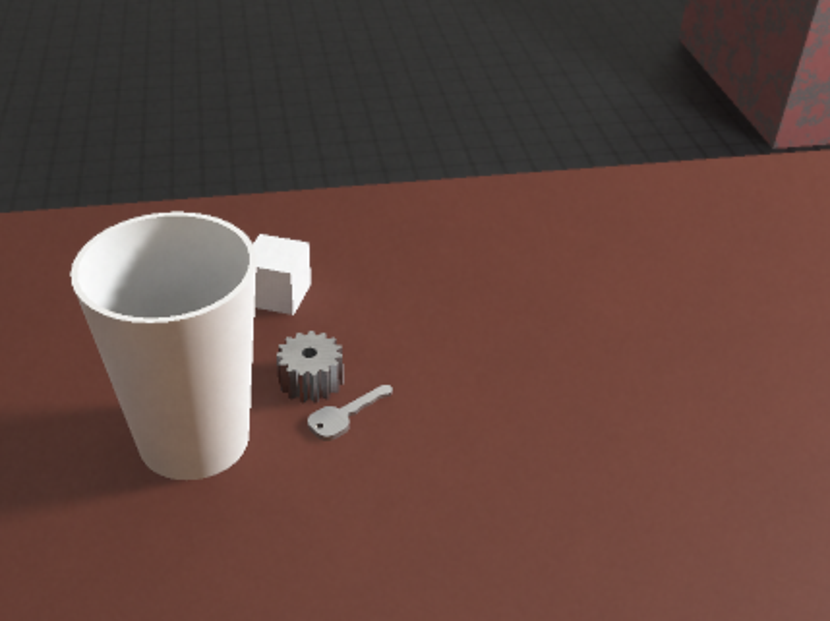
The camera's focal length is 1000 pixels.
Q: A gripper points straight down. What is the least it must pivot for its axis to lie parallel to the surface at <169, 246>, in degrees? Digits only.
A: 6
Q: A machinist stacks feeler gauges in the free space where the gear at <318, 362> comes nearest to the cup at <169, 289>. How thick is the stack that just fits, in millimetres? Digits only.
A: 25
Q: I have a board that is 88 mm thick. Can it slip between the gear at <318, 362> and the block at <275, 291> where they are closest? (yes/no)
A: No
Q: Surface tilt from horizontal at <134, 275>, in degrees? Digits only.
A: 84
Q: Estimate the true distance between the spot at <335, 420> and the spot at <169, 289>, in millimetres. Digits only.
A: 110
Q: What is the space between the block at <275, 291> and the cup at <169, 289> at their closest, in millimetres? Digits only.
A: 77
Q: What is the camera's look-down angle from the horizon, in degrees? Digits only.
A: 39
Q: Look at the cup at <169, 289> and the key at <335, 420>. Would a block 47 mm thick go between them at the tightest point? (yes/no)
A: No
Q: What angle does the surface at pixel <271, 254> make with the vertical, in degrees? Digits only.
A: 90
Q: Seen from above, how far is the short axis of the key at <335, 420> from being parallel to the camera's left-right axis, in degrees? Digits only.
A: 48
